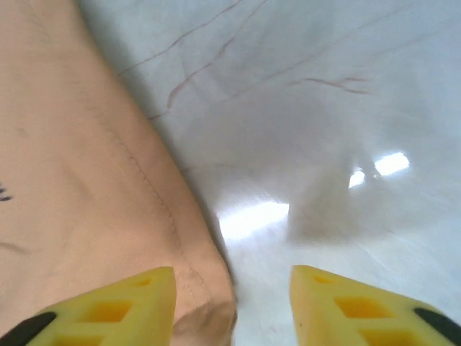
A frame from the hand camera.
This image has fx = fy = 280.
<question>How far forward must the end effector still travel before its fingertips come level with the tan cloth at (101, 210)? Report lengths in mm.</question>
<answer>Approx. 23 millimetres</answer>
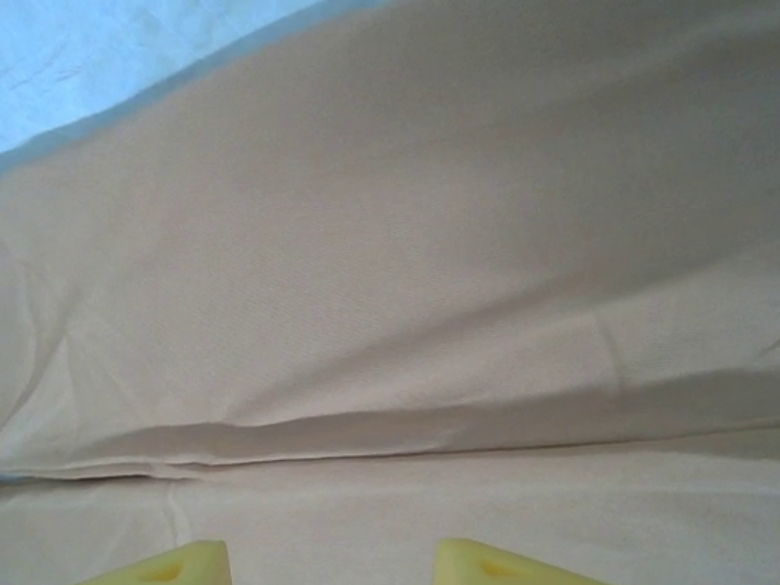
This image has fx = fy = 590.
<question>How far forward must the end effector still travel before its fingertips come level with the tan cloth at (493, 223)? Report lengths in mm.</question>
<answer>Approx. 60 millimetres</answer>
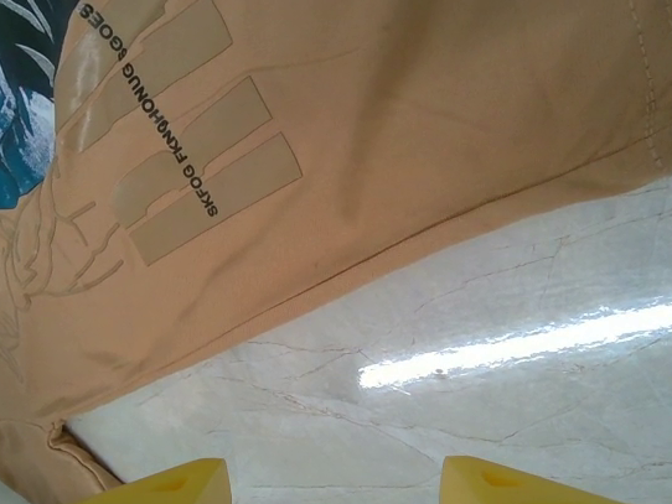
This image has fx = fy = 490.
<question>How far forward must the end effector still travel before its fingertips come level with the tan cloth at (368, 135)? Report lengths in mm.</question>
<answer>Approx. 95 millimetres</answer>
